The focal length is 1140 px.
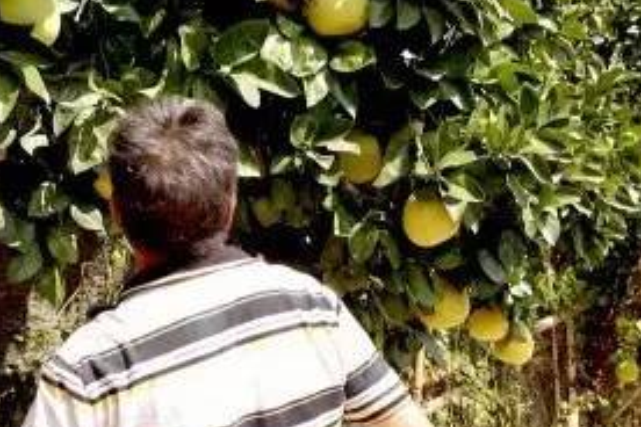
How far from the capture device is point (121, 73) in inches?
91.7

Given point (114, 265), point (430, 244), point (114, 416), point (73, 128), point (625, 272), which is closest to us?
point (114, 416)

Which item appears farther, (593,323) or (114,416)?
(593,323)

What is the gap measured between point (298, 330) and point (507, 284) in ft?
4.05

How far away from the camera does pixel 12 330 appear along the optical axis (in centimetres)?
329

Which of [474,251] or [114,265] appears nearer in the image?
[474,251]

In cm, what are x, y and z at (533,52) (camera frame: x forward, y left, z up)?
(303, -57, 43)

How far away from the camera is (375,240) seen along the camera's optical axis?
8.62 ft

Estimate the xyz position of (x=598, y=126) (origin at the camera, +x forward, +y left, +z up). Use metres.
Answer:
(4.30, -1.06, 0.33)

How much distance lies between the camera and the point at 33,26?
2.17 metres

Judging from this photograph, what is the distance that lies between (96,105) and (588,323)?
13.8 feet

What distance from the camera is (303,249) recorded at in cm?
297

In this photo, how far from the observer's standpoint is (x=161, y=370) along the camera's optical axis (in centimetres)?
166

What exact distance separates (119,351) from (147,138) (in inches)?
12.6

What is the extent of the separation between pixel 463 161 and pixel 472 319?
626 millimetres

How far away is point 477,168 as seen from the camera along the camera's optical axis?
2633 mm

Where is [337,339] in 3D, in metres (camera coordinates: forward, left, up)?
(1.86, -0.03, -0.21)

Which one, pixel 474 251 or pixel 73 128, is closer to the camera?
pixel 73 128

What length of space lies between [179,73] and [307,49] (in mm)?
284

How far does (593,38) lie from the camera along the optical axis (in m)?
5.21

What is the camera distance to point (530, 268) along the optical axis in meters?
3.45

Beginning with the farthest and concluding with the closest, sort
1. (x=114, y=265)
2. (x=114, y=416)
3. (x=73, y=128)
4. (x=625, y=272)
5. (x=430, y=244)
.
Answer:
(x=625, y=272)
(x=114, y=265)
(x=430, y=244)
(x=73, y=128)
(x=114, y=416)

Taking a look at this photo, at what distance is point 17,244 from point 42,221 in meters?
0.09
